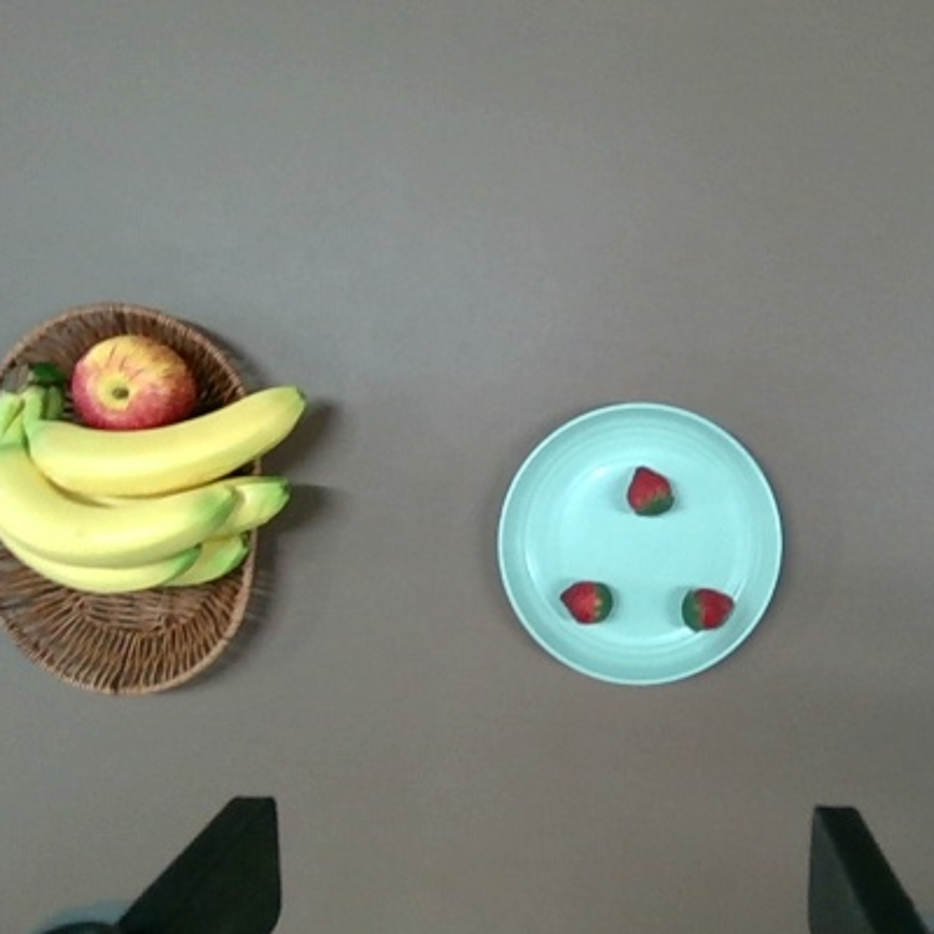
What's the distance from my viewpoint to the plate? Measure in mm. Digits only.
655

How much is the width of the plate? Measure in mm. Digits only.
202

